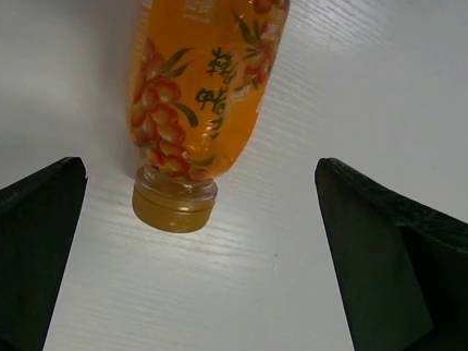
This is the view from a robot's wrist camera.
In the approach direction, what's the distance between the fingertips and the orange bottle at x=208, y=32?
41 millimeters forward.

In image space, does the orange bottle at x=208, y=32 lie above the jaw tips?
Yes.

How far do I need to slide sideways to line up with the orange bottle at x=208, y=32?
Probably 3 millimeters to the right.

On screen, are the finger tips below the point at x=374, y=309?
No.

